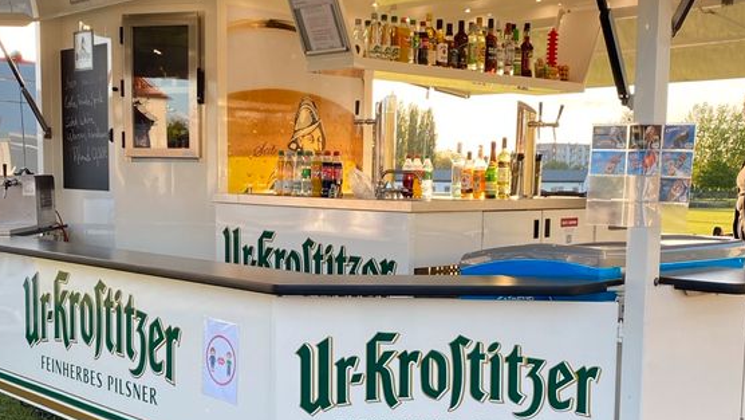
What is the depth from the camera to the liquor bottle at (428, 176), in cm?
543.0
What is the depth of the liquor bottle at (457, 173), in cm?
559.4
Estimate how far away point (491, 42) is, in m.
6.363
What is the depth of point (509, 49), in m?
6.553
